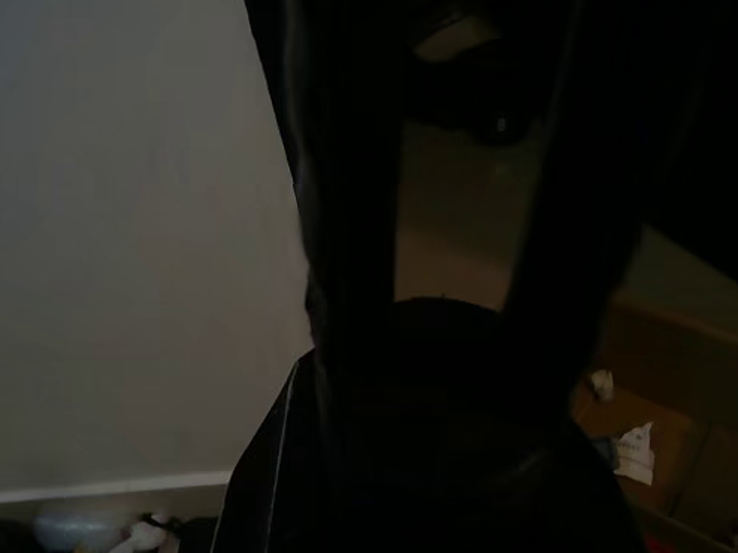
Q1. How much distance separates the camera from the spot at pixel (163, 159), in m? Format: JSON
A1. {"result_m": 0.554}

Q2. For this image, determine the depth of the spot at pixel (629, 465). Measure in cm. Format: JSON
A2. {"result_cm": 87.5}

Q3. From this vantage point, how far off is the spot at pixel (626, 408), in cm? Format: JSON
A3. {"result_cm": 95.7}

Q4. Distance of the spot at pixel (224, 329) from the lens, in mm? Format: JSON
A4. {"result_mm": 689}

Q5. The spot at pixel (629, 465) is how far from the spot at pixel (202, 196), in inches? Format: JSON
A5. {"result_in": 27.4}

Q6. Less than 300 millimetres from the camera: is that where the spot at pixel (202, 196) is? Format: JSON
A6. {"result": false}

